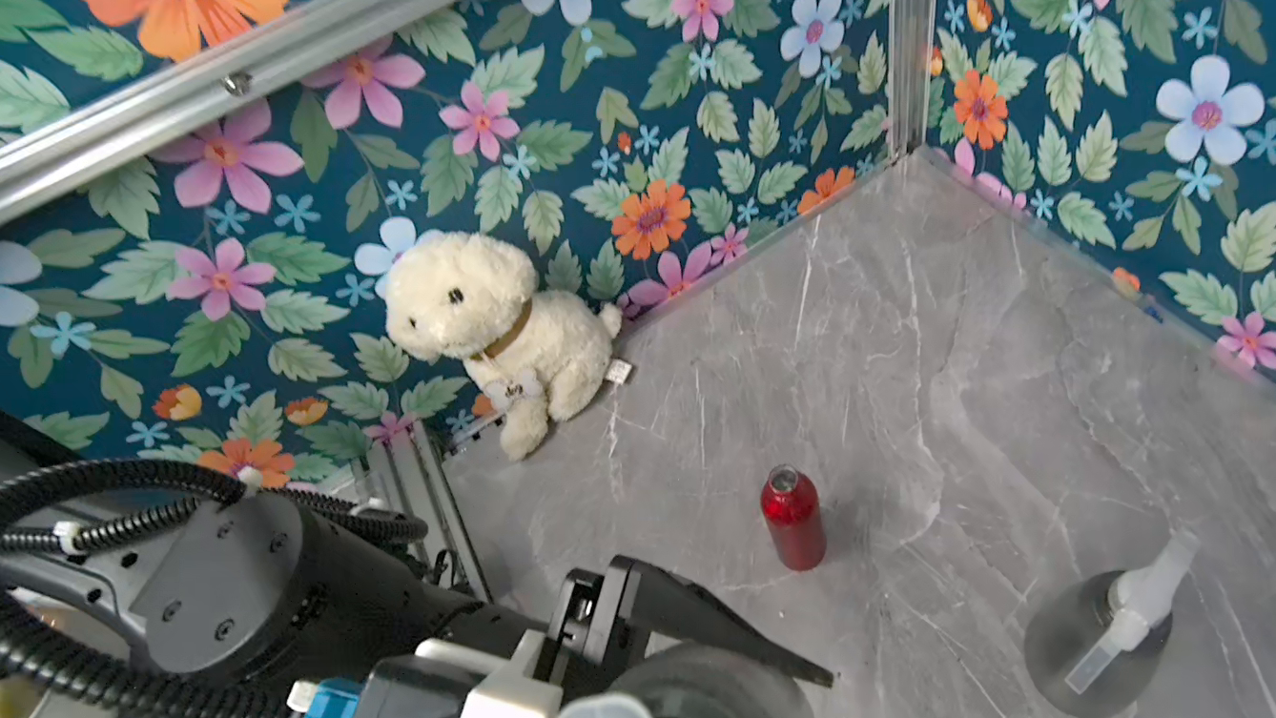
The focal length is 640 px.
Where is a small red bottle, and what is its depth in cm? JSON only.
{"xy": [790, 499], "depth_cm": 50.8}
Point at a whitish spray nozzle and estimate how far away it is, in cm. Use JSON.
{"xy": [1146, 585], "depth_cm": 36.2}
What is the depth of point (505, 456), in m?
0.718
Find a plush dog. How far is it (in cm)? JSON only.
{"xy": [465, 308], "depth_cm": 61.0}
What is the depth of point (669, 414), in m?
0.707
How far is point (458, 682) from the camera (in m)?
0.167
